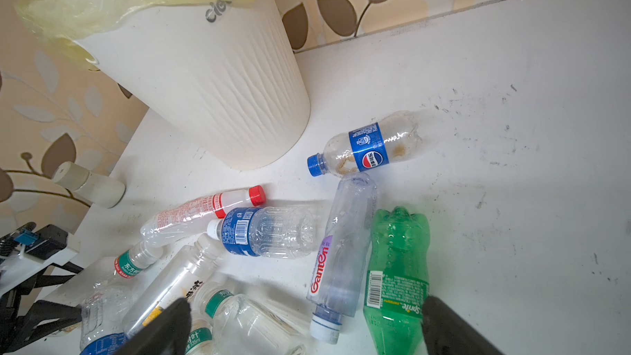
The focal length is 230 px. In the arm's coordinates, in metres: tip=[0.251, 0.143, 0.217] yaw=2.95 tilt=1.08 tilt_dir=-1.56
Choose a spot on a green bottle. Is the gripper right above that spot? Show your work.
Green bottle: pixel (395, 275)
Where the gripper would land: (365, 327)
Offset right in the picture ≈ 0.037 m
Offset up in the picture ≈ 0.038 m
Picture right, in the arm's axes = (cos(yaw), sin(yaw)) = (cos(2.95), sin(2.95)) = (-0.982, 0.190)
Picture up, in the arm's axes = (-sin(yaw), cos(yaw)) = (-0.190, -0.982)
Move = offset right * picture right + offset up * picture up = 0.037 * (-0.982, 0.190) + 0.038 * (-0.190, -0.982) = (-0.044, -0.030) m
New position = tip + move = (0.251, 0.143) + (-0.044, -0.030) = (0.207, 0.113) m
Length of the move = sqrt((-0.044)^2 + (-0.030)^2) = 0.053 m
Lined up (within 0.02 m)? 0.053 >= 0.02, so no
